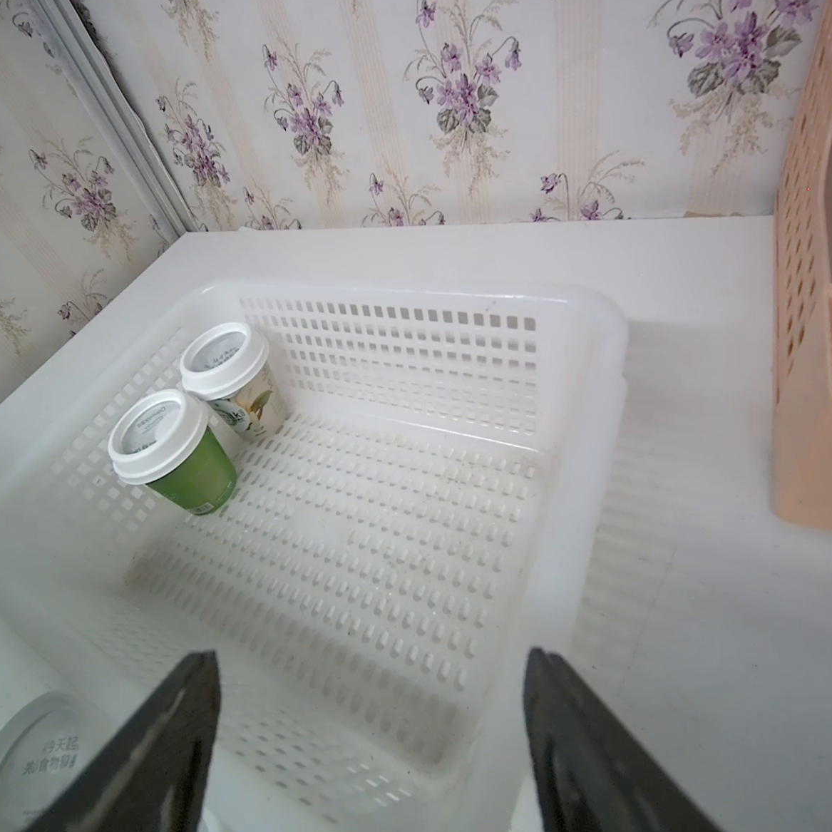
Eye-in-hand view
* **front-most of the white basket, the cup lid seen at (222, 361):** the white basket
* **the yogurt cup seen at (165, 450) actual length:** 96 millimeters
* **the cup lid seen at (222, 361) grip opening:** 68 millimeters
